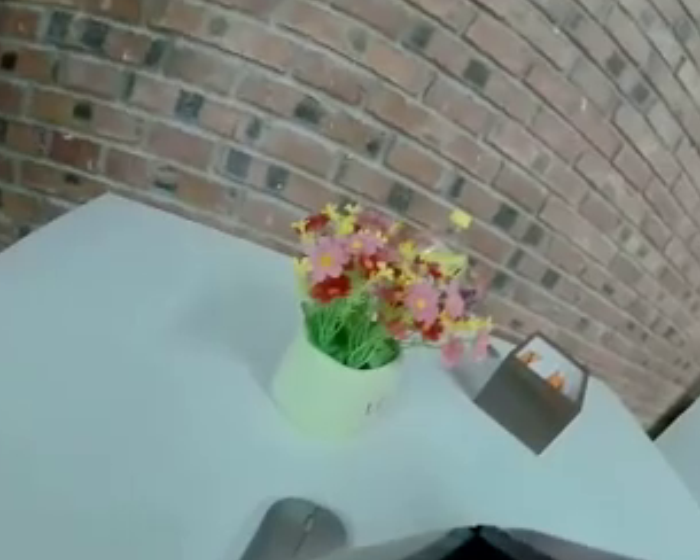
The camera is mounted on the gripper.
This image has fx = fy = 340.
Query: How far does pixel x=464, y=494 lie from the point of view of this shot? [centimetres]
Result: Looks like 29.2 cm.
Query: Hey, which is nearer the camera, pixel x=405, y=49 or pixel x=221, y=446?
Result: That's pixel x=221, y=446.
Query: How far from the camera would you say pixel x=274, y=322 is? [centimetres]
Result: Maybe 45.3 cm.
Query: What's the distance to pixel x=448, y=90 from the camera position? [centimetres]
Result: That's 53.0 cm.
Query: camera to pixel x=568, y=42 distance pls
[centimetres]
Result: Depth: 47.7 cm.
